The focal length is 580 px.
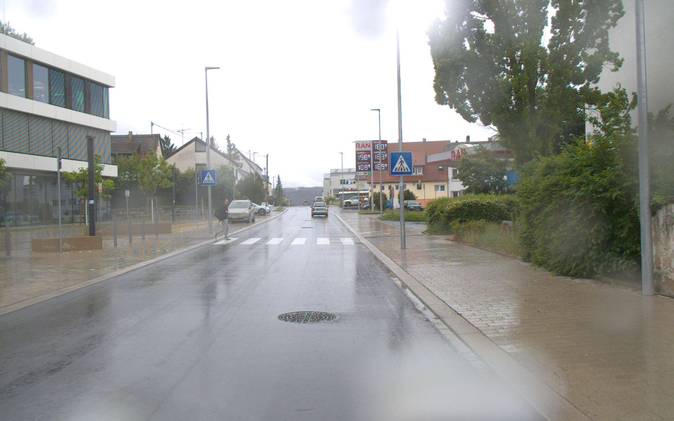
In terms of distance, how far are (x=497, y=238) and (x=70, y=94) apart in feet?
151

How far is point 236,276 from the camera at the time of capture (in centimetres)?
2920

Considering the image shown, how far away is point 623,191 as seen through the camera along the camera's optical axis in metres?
9.68

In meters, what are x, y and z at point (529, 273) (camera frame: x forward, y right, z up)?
(11.67, 3.84, -1.20)

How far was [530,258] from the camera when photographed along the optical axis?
14.0 m

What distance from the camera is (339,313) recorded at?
8277mm

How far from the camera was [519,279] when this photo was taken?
10941 millimetres

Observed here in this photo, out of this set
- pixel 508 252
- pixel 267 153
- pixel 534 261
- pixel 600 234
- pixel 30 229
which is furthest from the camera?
pixel 30 229

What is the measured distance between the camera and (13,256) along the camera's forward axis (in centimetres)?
1750

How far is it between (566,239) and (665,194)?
2.76 m

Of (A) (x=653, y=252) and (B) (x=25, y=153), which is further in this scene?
(B) (x=25, y=153)

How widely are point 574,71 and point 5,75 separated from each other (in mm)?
41505

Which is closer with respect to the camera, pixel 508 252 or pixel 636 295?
pixel 636 295

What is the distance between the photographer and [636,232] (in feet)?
32.4

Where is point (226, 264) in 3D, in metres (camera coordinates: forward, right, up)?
(24.79, -4.68, -2.19)

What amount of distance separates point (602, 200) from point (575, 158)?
4.55 feet

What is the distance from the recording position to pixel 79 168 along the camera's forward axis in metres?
52.0

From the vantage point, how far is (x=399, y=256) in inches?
654

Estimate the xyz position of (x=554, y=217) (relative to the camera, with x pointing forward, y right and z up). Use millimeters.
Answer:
(11812, 4394, -141)

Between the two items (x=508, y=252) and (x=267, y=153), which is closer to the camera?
(x=508, y=252)

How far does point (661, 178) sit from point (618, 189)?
78 cm

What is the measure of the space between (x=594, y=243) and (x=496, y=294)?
250cm

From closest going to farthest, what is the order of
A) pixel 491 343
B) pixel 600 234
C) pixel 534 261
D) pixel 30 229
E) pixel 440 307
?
pixel 491 343, pixel 440 307, pixel 600 234, pixel 534 261, pixel 30 229
